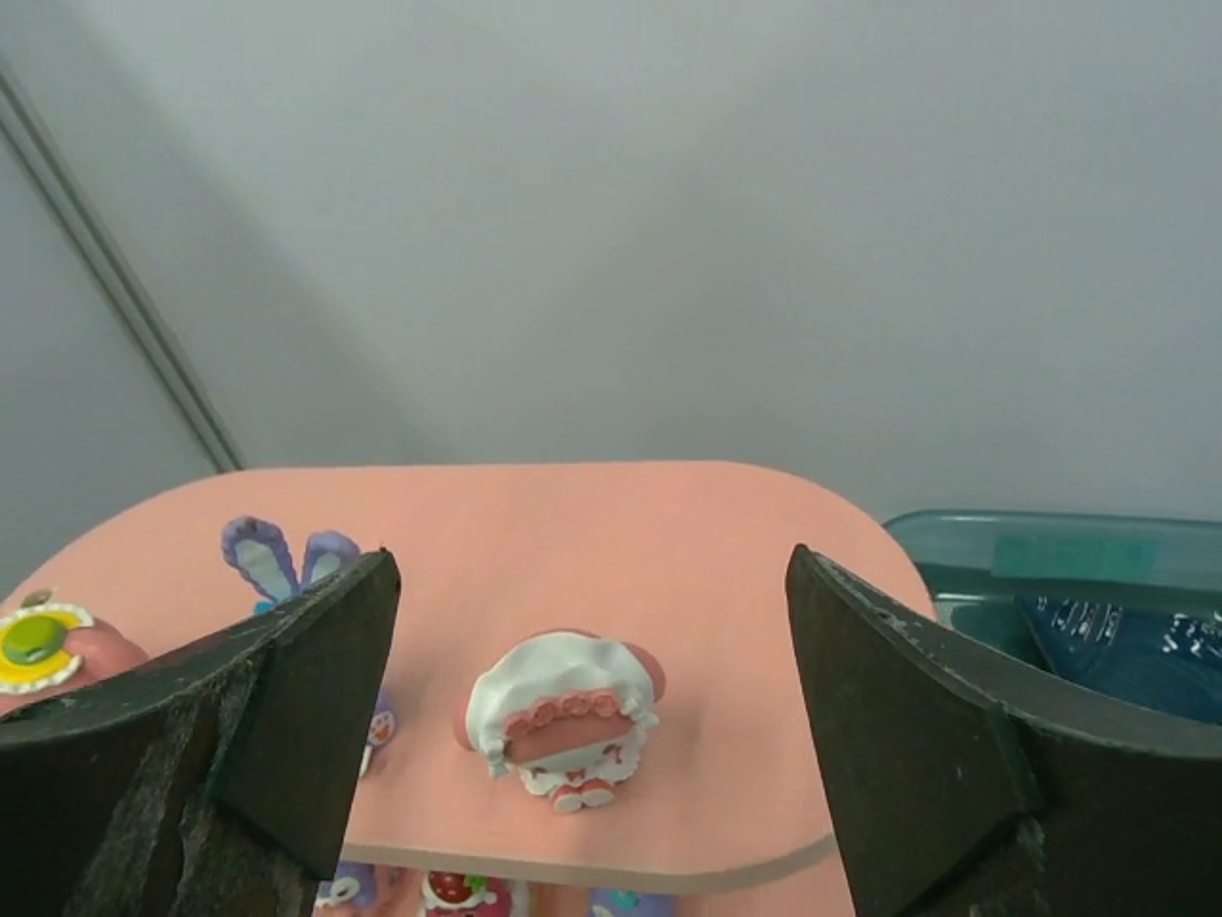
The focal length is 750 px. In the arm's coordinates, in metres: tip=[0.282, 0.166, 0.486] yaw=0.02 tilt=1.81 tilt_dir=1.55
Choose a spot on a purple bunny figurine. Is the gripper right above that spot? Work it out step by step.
Purple bunny figurine: pixel (256, 553)
Where the gripper would land: (656, 844)
Gap right in the picture ≈ -0.102 m
Gap up in the picture ≈ 0.049 m
Picture right, in the arm's axes = (cos(yaw), sin(yaw)) = (cos(0.02), sin(0.02)) = (1.000, 0.020)
Picture up, in the arm's axes = (-sin(yaw), cos(yaw)) = (-0.020, 1.000)
Move = gap right × picture right + gap up × picture up = -0.102 × (1.000, 0.020) + 0.049 × (-0.020, 1.000) = (-0.103, 0.047) m
Goal = tip + move = (0.282, 0.166) + (-0.103, 0.047) = (0.179, 0.213) m
Distance to move = √((-0.103)² + 0.047²) = 0.113 m
Lined up (within 0.02 m)? 0.113 ≥ 0.02, so no
